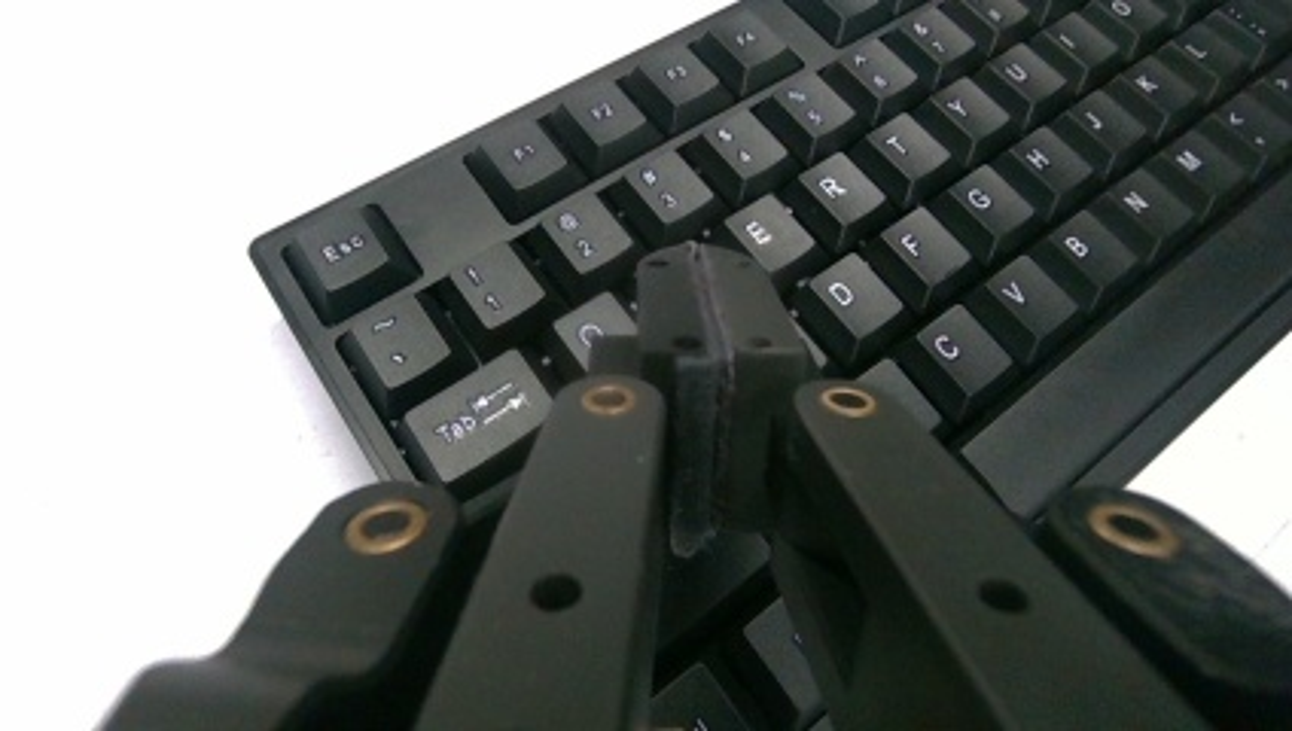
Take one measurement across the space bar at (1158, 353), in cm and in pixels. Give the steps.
Real span ≈ 1.5 cm
Endpoints: (1122, 313), (1181, 379)
Apparent span = √((1181 - 1122)² + (379 - 313)²) = 89 px
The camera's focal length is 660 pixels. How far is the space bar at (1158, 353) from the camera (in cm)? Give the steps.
Depth = focal length · real span / apparent span = 660 · 1.5 / 89 = 11.1 cm
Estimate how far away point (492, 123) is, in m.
0.134
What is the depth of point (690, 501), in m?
0.085
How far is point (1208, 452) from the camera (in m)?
0.134
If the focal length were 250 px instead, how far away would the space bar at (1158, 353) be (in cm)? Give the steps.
Depth = focal length · real span / apparent span = 250 · 1.5 / 89 = 4.2 cm
